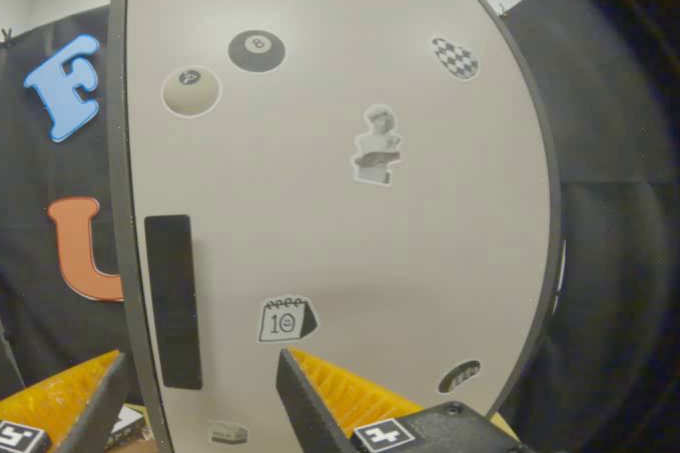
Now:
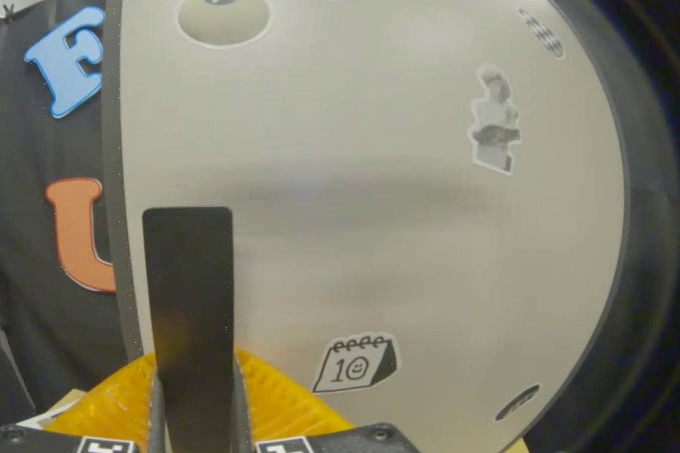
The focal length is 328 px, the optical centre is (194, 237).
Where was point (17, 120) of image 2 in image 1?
[19, 143]
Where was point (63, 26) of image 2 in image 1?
[60, 54]
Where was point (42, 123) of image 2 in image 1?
[42, 146]
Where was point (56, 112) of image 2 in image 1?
[55, 136]
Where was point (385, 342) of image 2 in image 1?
[302, 303]
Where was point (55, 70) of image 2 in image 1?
[53, 96]
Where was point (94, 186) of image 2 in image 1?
[92, 205]
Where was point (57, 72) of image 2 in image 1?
[55, 98]
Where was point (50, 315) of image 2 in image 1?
[52, 324]
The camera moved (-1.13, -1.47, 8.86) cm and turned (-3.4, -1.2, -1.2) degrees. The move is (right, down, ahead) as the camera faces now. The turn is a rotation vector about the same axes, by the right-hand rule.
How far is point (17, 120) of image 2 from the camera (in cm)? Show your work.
Match in image 1: (19, 143)
Lens distortion: too large to triangulate
Estimated depth ≈ 86.8 cm
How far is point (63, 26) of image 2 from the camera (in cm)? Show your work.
Match in image 1: (60, 54)
Lens distortion: too large to triangulate
Estimated depth ≈ 81.7 cm
